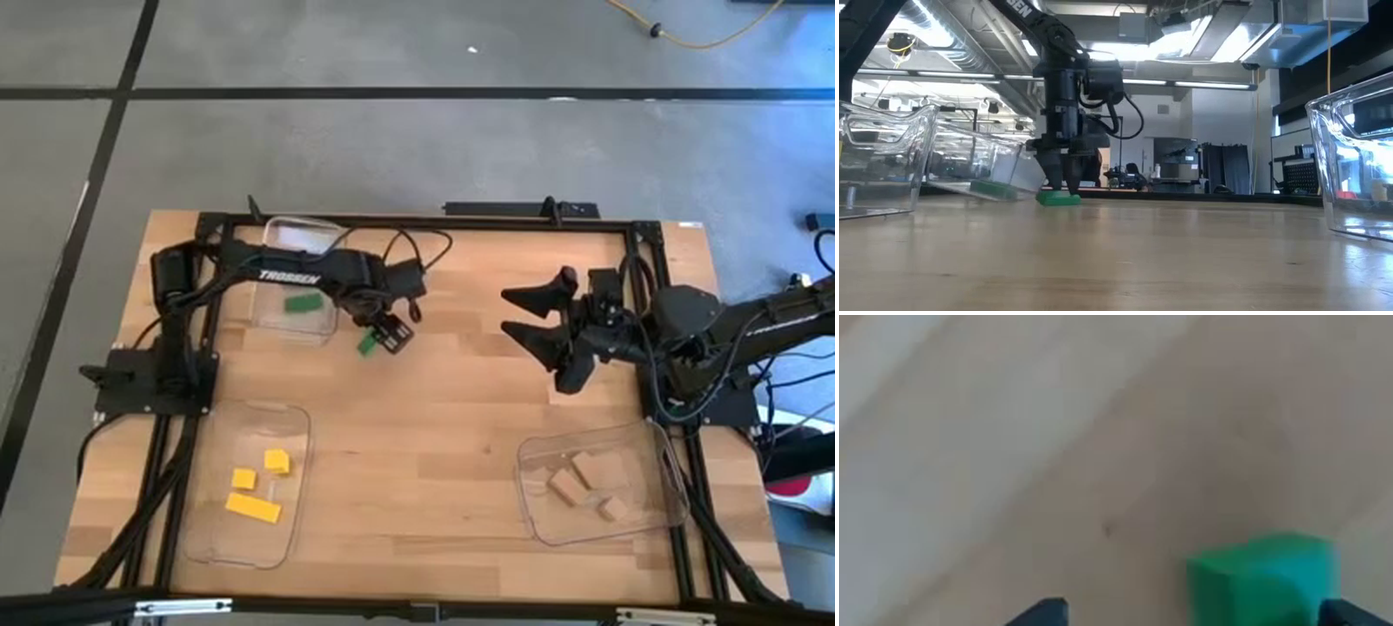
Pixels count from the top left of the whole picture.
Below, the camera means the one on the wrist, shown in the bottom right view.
300 mm: is the spot at pixel [1171, 321] farther than that from the camera?
no
94 mm: is the spot at pixel [992, 460] farther than that from the camera?
yes
80 mm: is the spot at pixel [1146, 530] farther than that from the camera?
yes
200 mm: is the spot at pixel [1345, 497] farther than that from the camera?
no
